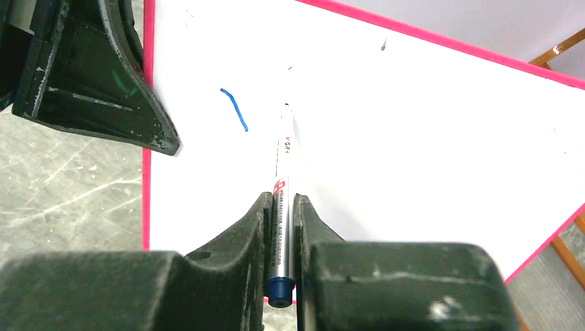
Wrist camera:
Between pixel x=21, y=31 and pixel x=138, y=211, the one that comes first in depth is pixel x=21, y=31.
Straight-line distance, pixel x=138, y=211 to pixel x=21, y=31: 24.9 cm.
